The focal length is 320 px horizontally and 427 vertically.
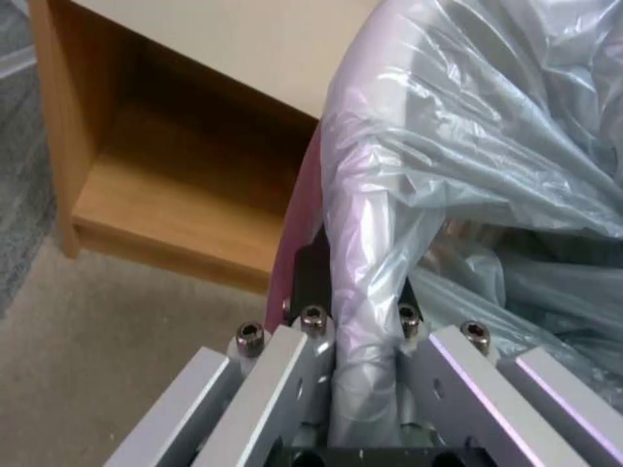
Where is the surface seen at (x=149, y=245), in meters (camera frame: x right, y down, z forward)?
(-0.216, 0.013, 0.419)

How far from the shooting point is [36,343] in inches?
14.22

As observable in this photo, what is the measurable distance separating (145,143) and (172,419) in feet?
1.60

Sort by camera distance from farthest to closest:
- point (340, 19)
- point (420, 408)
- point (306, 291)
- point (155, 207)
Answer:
point (155, 207), point (340, 19), point (306, 291), point (420, 408)

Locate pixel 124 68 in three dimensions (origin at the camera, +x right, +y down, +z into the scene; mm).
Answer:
(-283, -186, 475)

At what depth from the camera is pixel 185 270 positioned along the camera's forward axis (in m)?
0.47

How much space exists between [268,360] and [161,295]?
426 mm

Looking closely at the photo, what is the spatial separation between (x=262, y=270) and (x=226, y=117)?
0.828 feet

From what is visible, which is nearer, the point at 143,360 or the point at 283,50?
the point at 283,50

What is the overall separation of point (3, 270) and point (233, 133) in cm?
34.9

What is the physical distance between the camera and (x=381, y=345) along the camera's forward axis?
9.1 centimetres

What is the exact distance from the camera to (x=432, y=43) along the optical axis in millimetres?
109

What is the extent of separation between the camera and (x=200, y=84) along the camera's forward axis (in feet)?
1.97

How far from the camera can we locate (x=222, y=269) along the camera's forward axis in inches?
18.80

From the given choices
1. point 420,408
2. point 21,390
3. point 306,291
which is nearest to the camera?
point 420,408

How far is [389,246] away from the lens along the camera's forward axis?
0.330ft

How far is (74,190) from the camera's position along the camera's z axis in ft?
1.24

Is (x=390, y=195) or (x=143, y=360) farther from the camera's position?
(x=143, y=360)

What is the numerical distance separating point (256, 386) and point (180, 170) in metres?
0.47

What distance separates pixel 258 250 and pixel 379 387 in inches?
15.99

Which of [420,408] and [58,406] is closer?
[420,408]

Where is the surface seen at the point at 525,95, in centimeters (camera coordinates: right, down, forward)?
(8.3, -4.0, 12.4)

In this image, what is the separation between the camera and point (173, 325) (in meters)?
0.44
